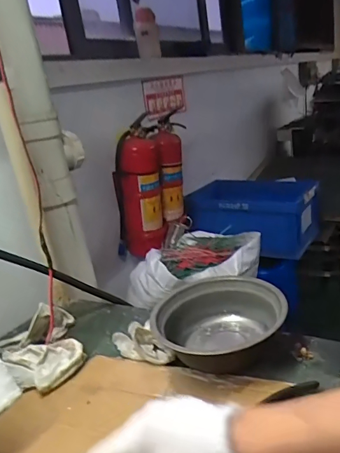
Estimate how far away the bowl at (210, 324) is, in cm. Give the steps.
Endpoints: (149, 319), (285, 319)
True span ≈ 19.9 cm
Apparent span = 285 - 149 = 136 px
Focal length ≈ 420 px
Depth = focal length × true span / apparent span = 420 × 19.9 / 136 = 61.5 cm
